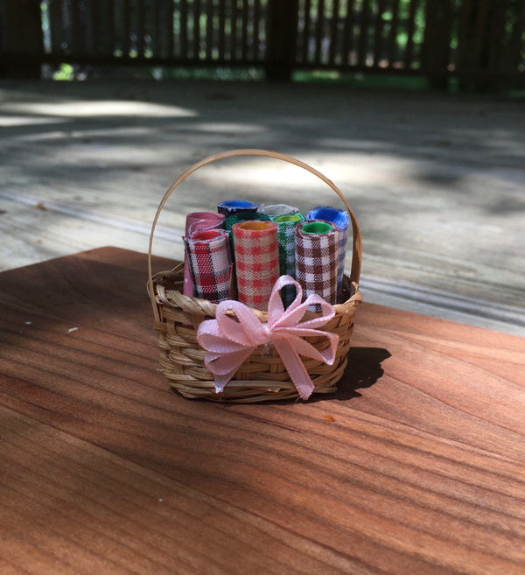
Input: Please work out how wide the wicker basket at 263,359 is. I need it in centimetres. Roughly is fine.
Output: Close to 4 cm.
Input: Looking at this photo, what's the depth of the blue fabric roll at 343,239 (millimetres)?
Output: Its depth is about 207 mm.
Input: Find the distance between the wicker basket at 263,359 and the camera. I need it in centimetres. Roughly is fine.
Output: Its depth is about 19 cm.
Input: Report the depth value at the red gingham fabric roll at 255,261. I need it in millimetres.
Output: Its depth is about 196 mm.
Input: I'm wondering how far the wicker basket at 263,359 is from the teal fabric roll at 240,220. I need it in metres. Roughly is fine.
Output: They're about 0.03 m apart.
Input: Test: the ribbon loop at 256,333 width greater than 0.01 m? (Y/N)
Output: Y
